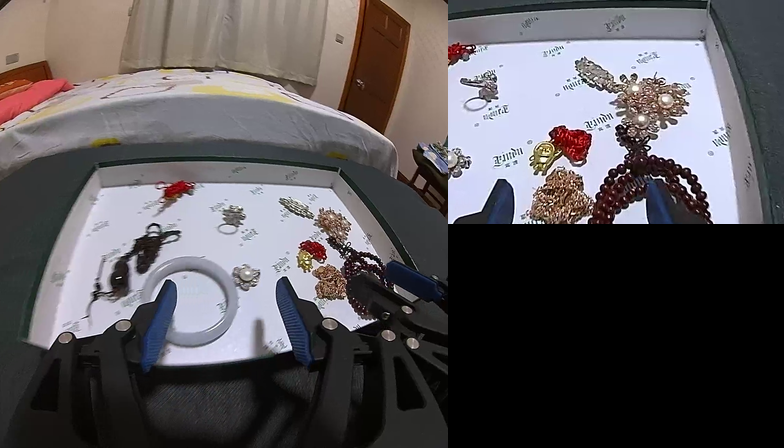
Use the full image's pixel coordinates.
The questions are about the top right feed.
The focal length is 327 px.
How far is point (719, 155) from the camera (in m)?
0.172
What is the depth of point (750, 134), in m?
0.146
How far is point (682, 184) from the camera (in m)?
0.150
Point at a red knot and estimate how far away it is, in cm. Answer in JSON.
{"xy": [575, 144], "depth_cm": 18.4}
